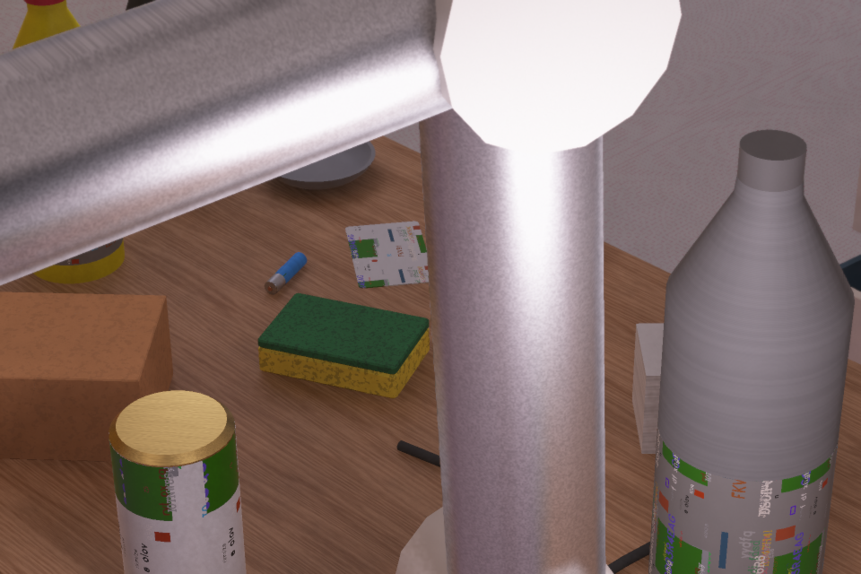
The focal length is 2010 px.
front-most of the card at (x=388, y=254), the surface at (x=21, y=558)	The surface at (x=21, y=558)
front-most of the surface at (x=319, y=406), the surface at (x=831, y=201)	The surface at (x=319, y=406)
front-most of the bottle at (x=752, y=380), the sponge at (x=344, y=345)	The bottle
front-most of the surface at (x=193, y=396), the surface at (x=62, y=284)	The surface at (x=193, y=396)
